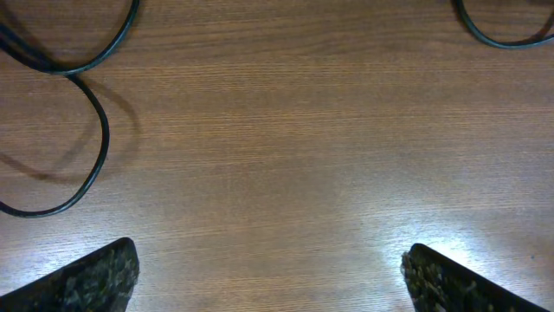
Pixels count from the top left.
Tell me the distance from the camera to the spot at pixel (344,57).
27.5 cm
What's the z-distance of the spot at pixel (96,83) from the camera?
25.9 cm
How far away does the spot at pixel (36,275) sit from the point where this was shot?
27.7 cm
What's the 3D distance the spot at pixel (45,241) to the spot at pixel (36,275)?
3.6 cm
What's the range from the camera to the spot at pixel (48,230)?
27.2 cm
